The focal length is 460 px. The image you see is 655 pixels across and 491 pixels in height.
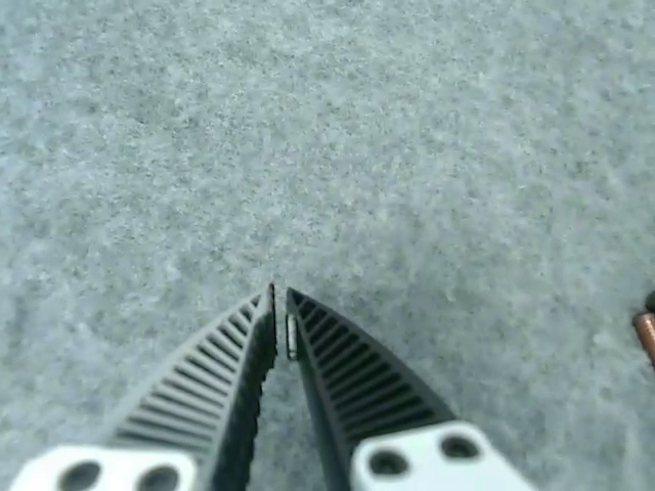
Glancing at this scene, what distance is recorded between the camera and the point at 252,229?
0.155 meters

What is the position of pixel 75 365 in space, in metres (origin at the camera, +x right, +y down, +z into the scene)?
(-0.073, 0.034, 0.135)

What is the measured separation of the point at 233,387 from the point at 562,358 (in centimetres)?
12.3

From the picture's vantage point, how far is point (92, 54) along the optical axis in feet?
0.540

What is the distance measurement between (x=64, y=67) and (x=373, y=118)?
111 millimetres

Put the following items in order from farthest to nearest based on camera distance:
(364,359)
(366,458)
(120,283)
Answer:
(120,283) > (364,359) > (366,458)

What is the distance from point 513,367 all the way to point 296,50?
0.462ft

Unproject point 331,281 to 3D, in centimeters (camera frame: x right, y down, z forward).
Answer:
(0.2, 1.1, 15.5)

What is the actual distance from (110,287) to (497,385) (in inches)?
5.06

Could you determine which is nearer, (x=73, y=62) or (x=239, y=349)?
(x=239, y=349)

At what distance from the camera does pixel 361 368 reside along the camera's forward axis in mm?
97

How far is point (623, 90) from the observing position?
20.1 centimetres

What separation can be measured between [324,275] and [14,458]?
10.2 centimetres

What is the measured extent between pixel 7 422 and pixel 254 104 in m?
0.126

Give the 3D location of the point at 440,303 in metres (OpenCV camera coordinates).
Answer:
(0.040, 0.019, 0.159)

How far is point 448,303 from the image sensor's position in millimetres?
160

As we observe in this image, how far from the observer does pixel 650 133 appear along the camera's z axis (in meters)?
0.197

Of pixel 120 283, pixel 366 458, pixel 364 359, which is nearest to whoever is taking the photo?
pixel 366 458

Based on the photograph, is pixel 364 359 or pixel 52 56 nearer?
pixel 364 359

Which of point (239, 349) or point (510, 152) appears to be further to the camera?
point (510, 152)

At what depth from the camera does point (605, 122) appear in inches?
7.65

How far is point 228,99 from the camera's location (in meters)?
0.168

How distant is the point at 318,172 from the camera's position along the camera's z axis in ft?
0.544
